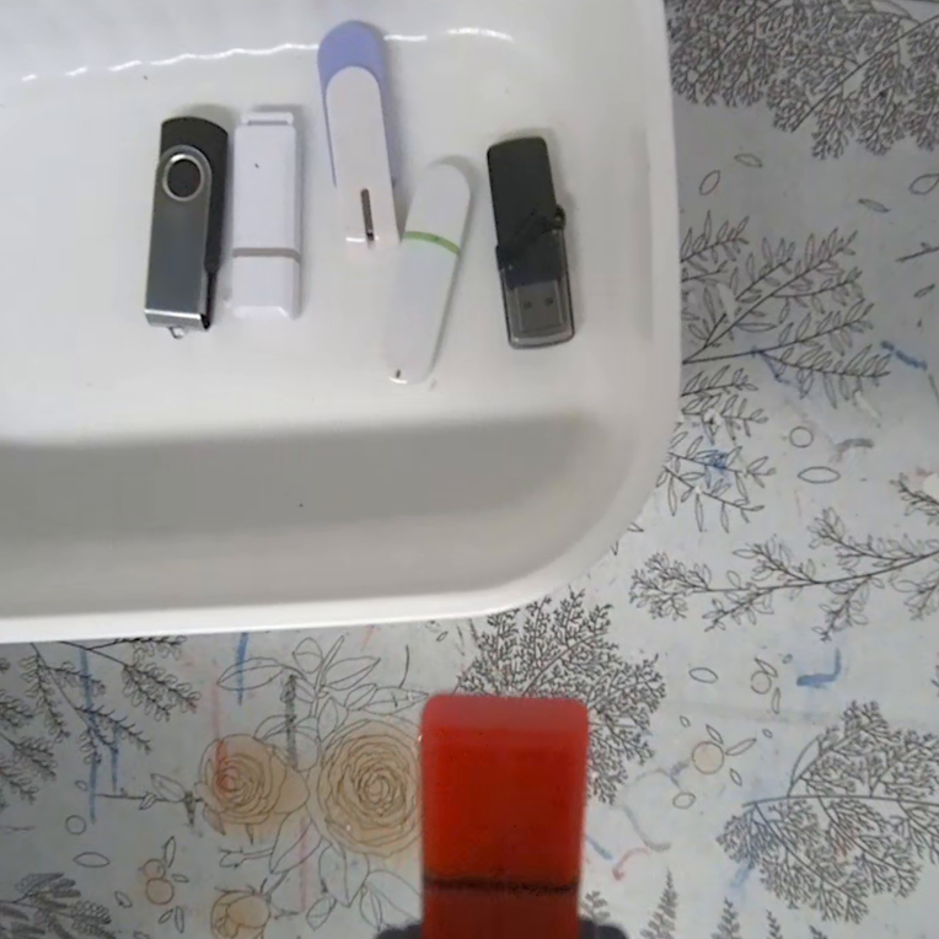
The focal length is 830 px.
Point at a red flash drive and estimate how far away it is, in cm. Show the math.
Pixel: (504, 754)
Edge pixels: (423, 928), (578, 928)
Apparent size = 578 - 423 = 155 px
Physical size ≈ 1.6 cm
Distance = focal length × physical size / apparent size = 830 × 1.6 / 155 = 8.6 cm
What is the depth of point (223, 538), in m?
0.249
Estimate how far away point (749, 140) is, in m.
0.237
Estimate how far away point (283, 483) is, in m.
0.247
